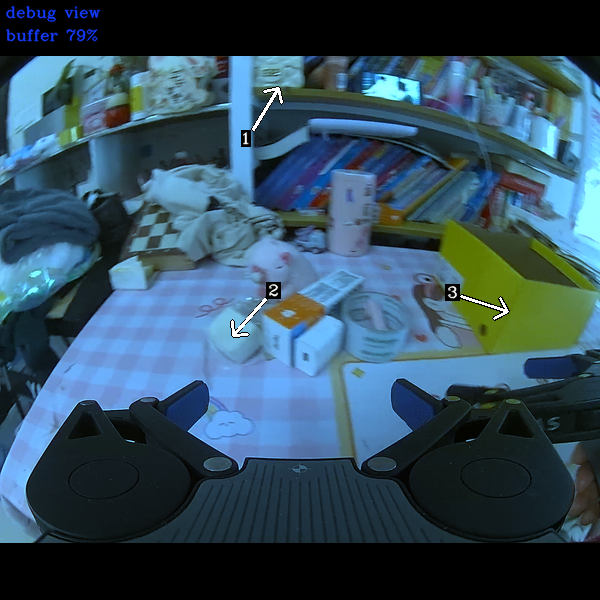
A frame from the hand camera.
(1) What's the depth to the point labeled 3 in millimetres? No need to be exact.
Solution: about 280mm
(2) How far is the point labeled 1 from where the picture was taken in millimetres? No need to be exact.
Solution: about 414mm
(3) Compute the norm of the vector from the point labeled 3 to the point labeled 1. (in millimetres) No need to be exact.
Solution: about 548mm
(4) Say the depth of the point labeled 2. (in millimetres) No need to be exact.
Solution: about 296mm
